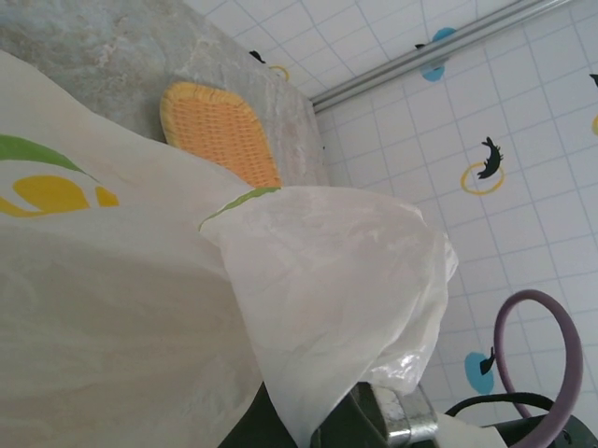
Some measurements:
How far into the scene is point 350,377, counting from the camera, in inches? 3.3 inches
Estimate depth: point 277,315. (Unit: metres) 0.096 metres
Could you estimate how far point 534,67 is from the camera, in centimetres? 70.2 centimetres
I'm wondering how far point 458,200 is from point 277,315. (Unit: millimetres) 747 millimetres
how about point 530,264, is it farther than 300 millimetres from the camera yes
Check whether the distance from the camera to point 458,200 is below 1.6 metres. yes
